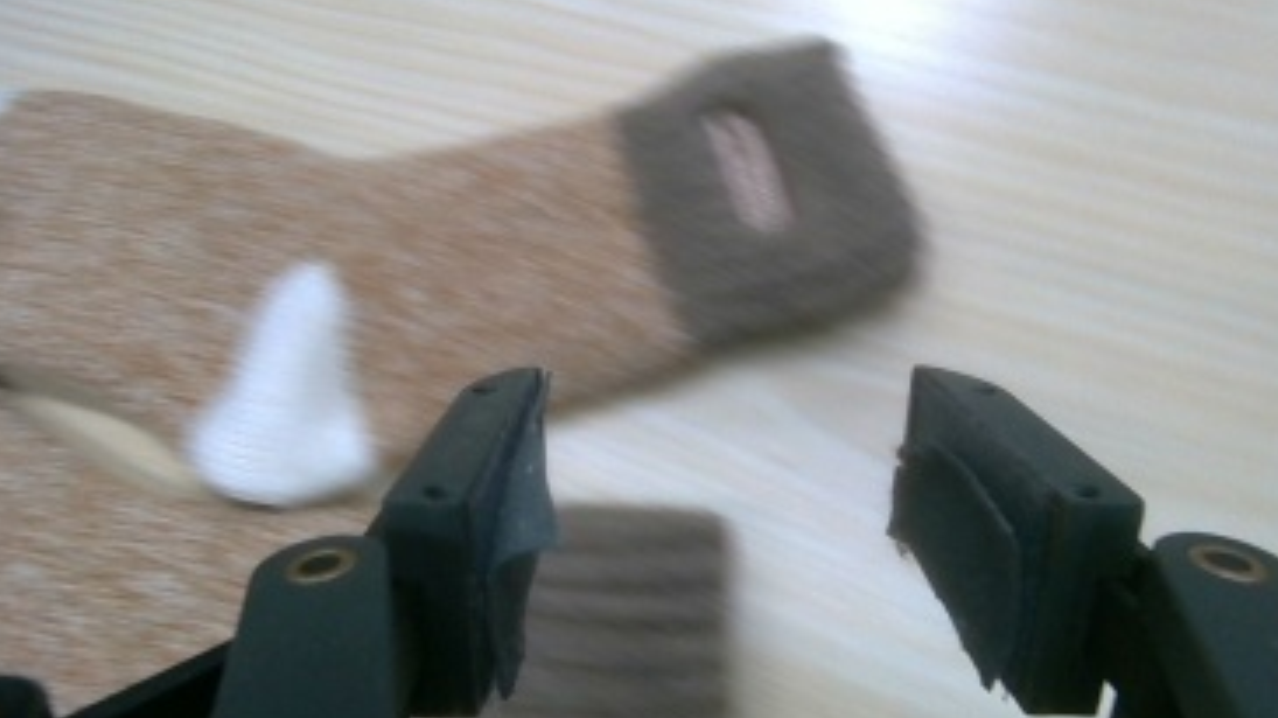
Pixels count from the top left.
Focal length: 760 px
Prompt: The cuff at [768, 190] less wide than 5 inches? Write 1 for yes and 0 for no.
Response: 1

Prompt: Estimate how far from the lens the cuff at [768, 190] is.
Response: 8.2 inches.

